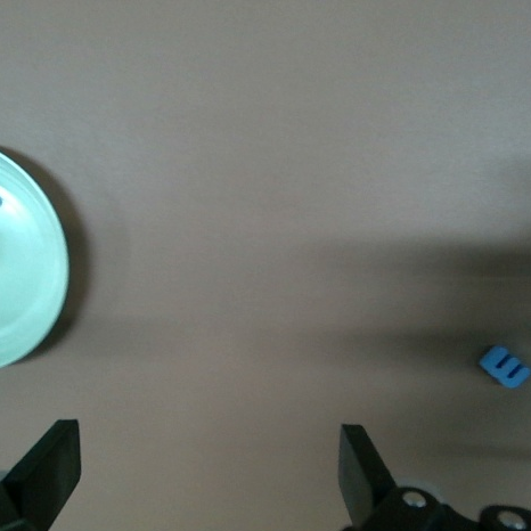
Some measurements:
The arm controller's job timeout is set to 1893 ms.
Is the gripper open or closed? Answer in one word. Open
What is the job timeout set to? The job timeout is set to 1893 ms.
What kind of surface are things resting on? They are on a plain, smooth, greyish-beige surface.
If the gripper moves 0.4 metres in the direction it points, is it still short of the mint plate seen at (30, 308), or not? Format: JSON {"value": false}
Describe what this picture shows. A pale mint round dish is partly in view at the left, a small blue object with dark grooves lies at the right, and two black gripper fingers reach in from the bottom.
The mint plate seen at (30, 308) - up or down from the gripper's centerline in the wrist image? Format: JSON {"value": "up"}
